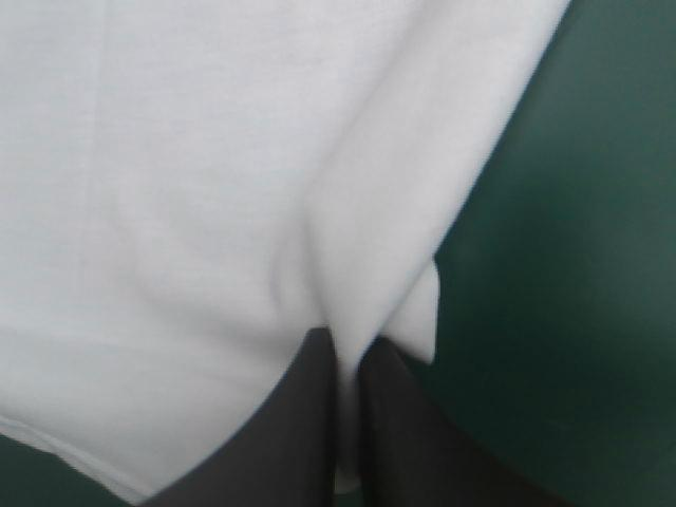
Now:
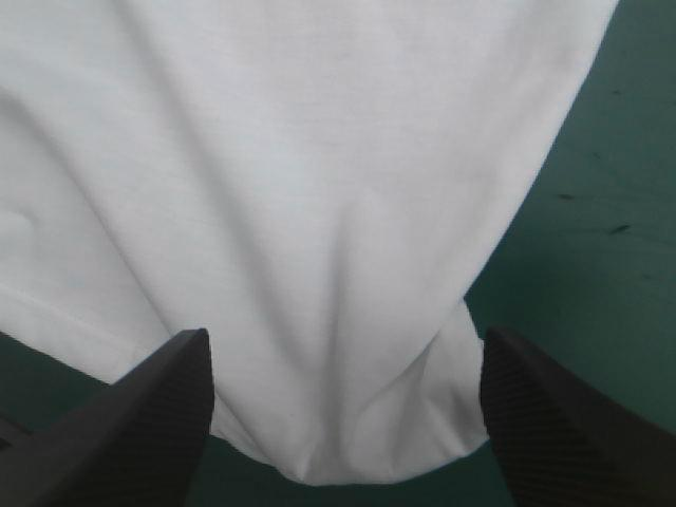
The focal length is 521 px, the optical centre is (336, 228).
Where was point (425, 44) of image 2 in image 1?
out of view
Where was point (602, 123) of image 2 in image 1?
out of view
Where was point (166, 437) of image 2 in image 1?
on the gripper
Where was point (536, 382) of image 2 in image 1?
on the gripper
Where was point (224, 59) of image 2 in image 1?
out of view
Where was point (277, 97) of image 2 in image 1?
out of view
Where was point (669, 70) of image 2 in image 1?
out of view
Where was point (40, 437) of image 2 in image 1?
on the gripper
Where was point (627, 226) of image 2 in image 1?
out of view
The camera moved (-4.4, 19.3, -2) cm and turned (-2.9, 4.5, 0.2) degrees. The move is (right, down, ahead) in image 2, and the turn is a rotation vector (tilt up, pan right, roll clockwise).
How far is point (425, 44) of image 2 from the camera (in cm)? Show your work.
In image 1: out of view, so can't triangulate
Depth by eye: about 16.9 cm
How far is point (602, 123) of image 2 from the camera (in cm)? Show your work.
In image 1: out of view, so can't triangulate
Depth by eye: about 16.3 cm
